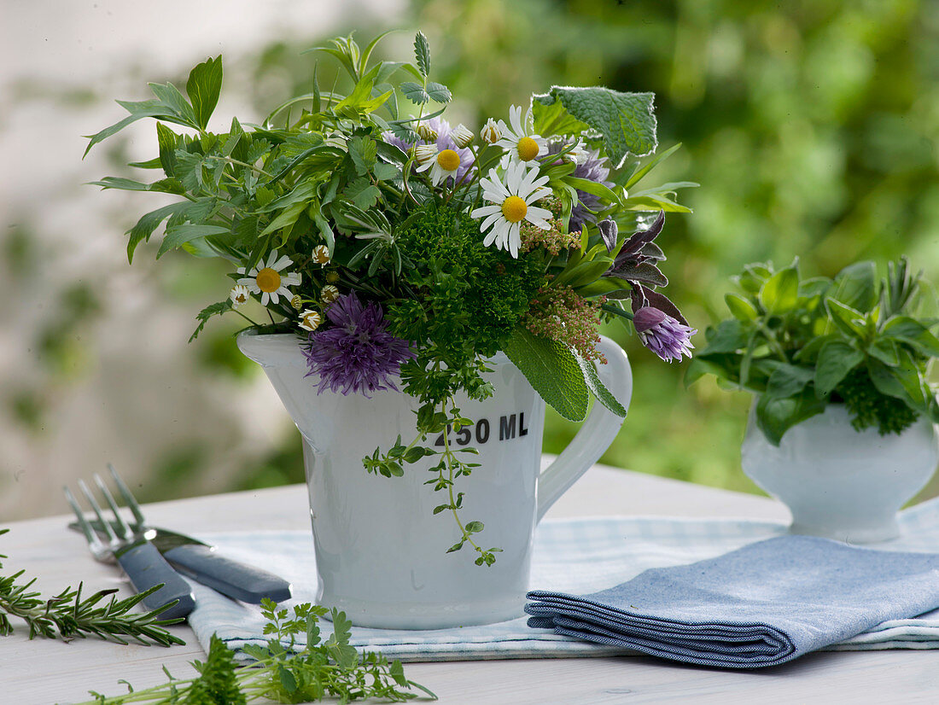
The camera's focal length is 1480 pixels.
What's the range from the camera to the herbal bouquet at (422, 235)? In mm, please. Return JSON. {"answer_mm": 538}
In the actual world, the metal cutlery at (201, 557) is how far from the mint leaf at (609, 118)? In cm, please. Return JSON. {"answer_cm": 27.2}
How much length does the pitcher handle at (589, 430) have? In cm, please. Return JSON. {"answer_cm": 7.8}
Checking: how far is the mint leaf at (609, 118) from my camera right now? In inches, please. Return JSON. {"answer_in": 21.3}
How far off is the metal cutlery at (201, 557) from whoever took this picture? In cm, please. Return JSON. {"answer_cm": 65.6}
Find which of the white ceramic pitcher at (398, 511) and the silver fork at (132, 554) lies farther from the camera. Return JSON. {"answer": "silver fork"}
